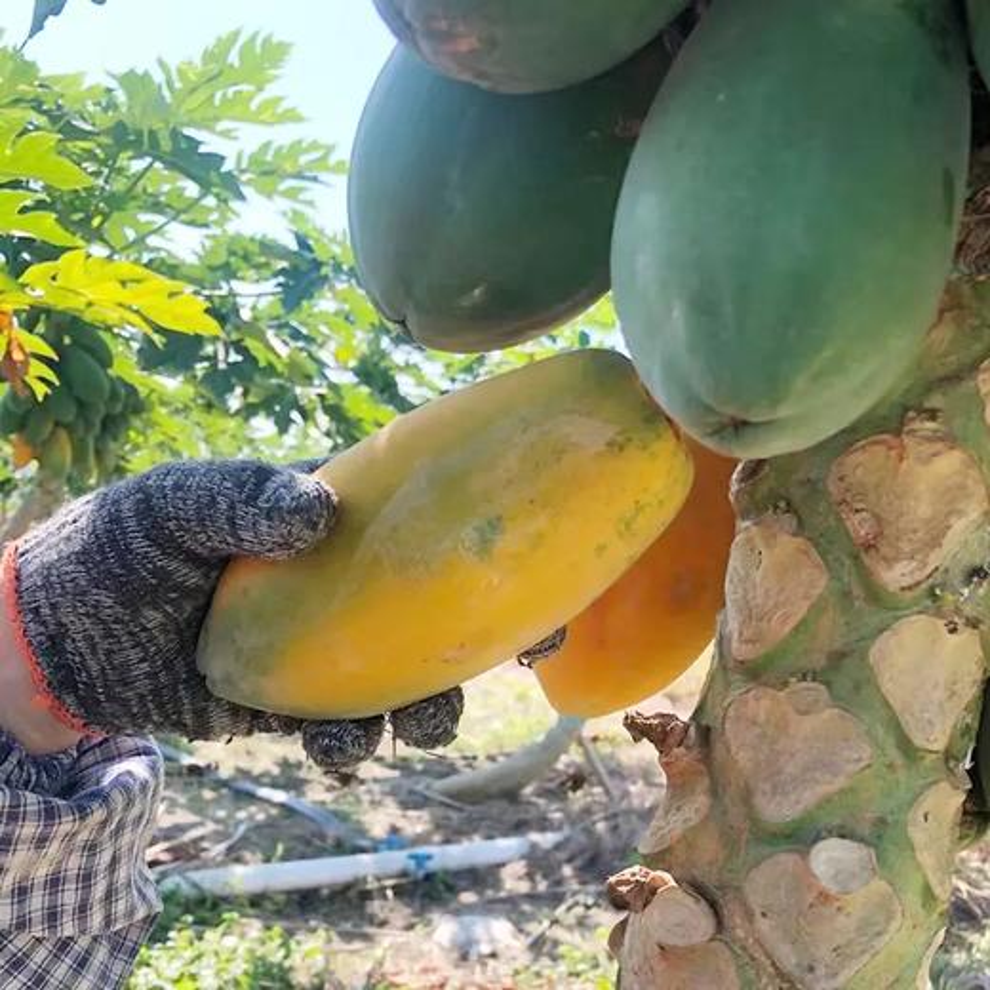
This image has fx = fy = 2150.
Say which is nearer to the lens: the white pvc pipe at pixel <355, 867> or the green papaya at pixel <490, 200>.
The green papaya.

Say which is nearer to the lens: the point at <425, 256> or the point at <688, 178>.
The point at <688, 178>.

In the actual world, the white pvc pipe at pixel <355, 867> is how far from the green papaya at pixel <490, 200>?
Approx. 2881 mm.

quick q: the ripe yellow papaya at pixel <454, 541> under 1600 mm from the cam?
Yes.

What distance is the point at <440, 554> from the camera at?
Approx. 1000 mm.

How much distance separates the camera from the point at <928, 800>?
Approx. 934 mm.

